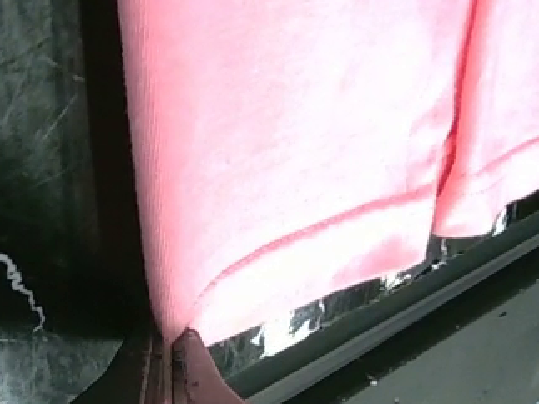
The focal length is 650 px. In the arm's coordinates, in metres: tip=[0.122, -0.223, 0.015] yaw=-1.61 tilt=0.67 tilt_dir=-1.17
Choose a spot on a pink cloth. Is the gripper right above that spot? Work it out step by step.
Pink cloth: pixel (302, 0)
Where the gripper would land: (156, 329)
Offset right in the image: about 0.032 m
Offset up in the image: about 0.070 m
Image right, in the arm's axes = (cos(yaw), sin(yaw)) = (cos(-1.61), sin(-1.61)) = (-0.039, -0.999)
Image up, in the arm's axes = (-sin(yaw), cos(yaw)) = (0.999, -0.039)
Move = offset right * image right + offset up * image up = 0.032 * (-0.039, -0.999) + 0.070 * (0.999, -0.039) = (0.069, -0.035) m
Goal = tip + move = (0.122, -0.223) + (0.069, -0.035) = (0.191, -0.258) m
Length of the move = sqrt(0.069^2 + (-0.035)^2) = 0.077 m
Lined up (within 0.02 m)? 0.077 >= 0.02, so no
